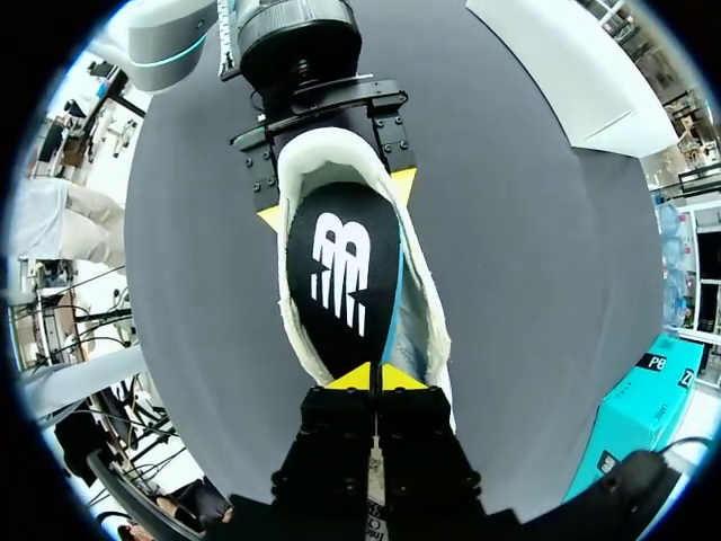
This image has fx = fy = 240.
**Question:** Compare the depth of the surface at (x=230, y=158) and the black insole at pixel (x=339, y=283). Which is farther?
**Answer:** The surface at (x=230, y=158)

